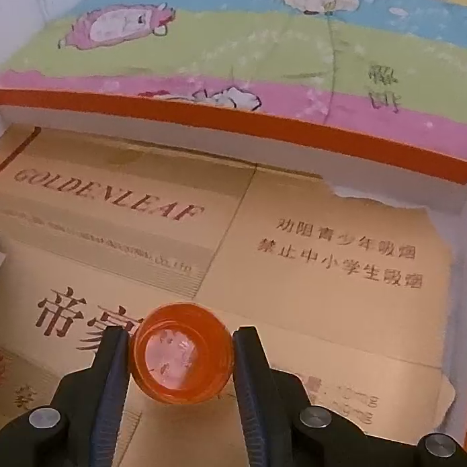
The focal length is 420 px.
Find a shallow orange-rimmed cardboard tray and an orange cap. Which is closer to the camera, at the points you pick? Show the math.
Shallow orange-rimmed cardboard tray: at (286, 209), depth ≈ 18.7 cm
Orange cap: at (182, 348), depth ≈ 11.0 cm
Compare the depths: 11.0 < 18.7
Closer: orange cap
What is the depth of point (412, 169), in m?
0.167
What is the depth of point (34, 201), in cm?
21.4
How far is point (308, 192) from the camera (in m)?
0.191
